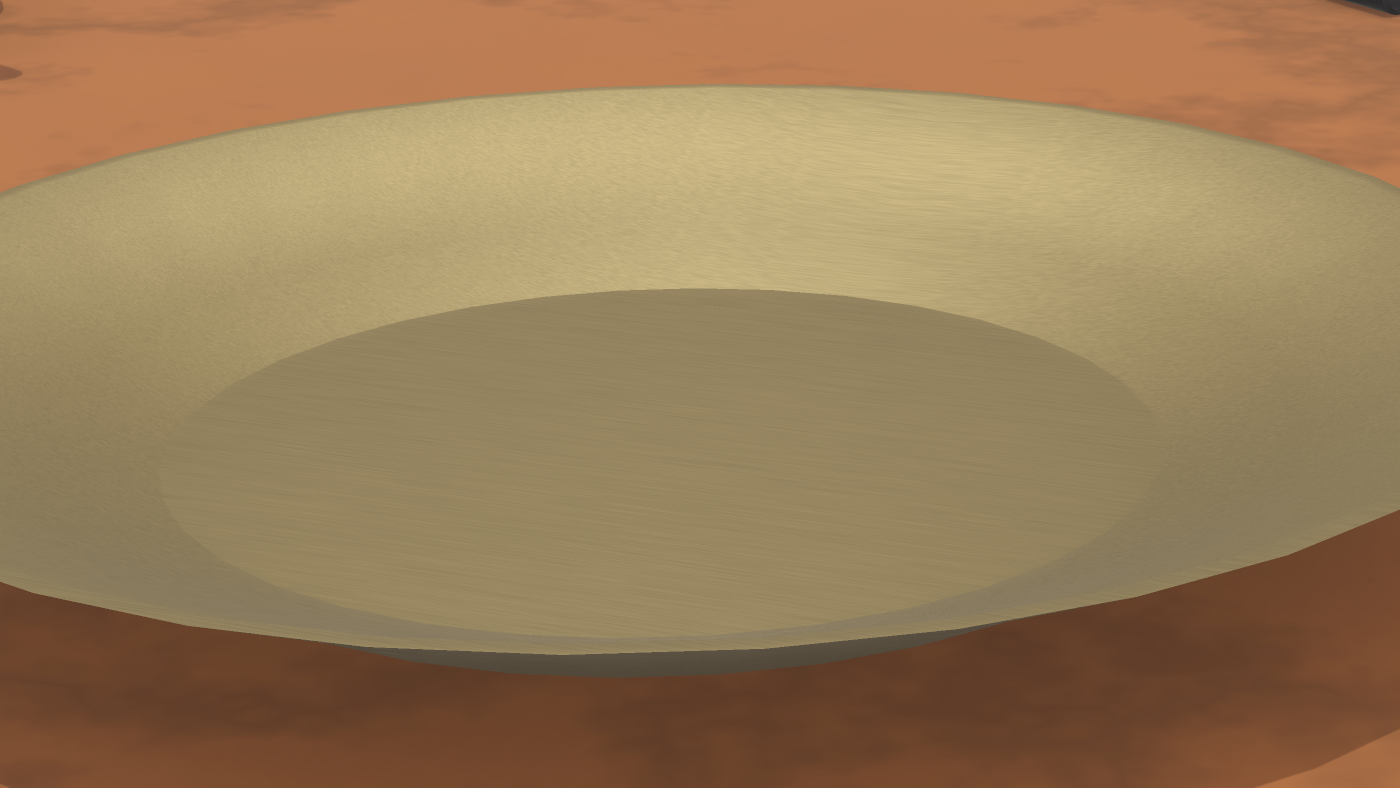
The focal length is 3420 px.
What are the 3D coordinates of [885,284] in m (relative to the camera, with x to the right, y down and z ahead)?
(0.030, -0.018, 0.552)

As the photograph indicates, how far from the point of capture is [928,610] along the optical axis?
16.68 inches

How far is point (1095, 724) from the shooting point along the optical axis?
405 mm

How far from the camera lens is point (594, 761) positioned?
1.308ft

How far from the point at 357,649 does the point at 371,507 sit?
0.05 metres

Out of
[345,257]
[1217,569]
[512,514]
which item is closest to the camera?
[1217,569]

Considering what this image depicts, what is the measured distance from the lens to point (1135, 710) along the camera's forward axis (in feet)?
1.34

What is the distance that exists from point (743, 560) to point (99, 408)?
0.356 feet

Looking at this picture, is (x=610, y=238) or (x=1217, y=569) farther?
(x=610, y=238)

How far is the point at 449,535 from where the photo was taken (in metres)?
0.46

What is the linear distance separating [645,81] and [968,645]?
29.6 centimetres

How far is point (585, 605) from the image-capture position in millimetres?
433

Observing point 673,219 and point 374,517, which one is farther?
point 673,219

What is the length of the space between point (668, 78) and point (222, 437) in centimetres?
23.1

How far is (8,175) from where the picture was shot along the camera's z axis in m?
0.65

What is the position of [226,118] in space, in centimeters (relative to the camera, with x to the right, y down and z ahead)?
(-9.5, -5.5, 68.4)

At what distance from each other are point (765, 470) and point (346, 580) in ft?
0.22

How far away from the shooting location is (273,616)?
1.371ft

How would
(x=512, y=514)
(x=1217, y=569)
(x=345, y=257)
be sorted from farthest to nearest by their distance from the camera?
(x=345, y=257) → (x=512, y=514) → (x=1217, y=569)

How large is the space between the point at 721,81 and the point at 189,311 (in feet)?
0.64

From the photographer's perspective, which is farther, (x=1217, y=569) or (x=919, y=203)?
(x=919, y=203)

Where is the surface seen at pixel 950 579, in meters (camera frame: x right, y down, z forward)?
(0.032, 0.024, 0.438)

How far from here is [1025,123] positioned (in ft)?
1.89
